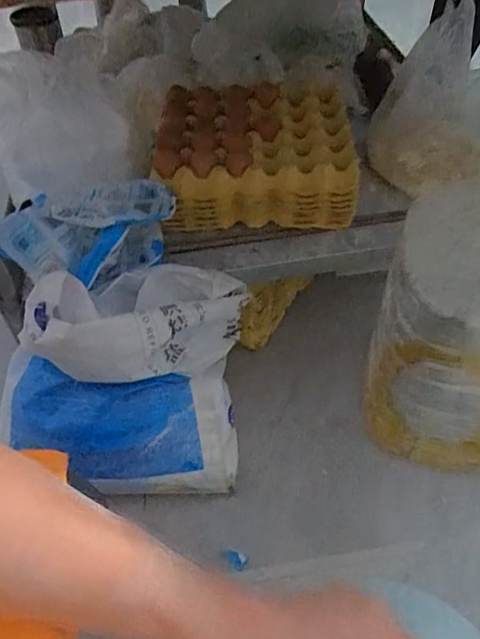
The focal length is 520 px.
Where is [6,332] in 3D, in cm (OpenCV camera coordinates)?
(-78.9, 4.4, 175.0)

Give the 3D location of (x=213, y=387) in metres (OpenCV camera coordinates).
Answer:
(-0.039, 0.098, 0.746)

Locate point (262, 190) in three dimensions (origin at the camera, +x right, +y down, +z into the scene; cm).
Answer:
(3.3, -18.7, 74.6)

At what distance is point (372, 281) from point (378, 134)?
260 millimetres

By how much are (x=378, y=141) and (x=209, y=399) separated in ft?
1.803

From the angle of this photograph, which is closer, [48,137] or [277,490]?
[48,137]

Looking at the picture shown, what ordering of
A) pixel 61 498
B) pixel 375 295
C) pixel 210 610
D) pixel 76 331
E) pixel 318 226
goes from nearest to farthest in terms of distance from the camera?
1. pixel 210 610
2. pixel 61 498
3. pixel 76 331
4. pixel 318 226
5. pixel 375 295

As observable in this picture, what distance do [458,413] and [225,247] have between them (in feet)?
1.345

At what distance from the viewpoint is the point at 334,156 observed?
776mm

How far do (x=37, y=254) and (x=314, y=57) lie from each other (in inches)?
26.59

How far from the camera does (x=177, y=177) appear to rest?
2.407ft

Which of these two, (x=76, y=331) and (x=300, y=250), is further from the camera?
(x=300, y=250)

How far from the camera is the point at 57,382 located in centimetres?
69.9

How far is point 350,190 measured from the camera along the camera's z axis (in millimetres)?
744

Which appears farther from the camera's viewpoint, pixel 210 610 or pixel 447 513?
pixel 447 513

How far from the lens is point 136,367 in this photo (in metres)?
0.648

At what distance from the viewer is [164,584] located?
0.320m

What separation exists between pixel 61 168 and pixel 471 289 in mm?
546

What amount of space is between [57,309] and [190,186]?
0.829ft

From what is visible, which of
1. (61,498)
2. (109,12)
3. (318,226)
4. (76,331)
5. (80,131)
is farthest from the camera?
(109,12)

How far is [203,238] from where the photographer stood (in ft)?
2.626

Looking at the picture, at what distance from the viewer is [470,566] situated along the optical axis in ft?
2.262

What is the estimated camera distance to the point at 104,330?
2.027ft
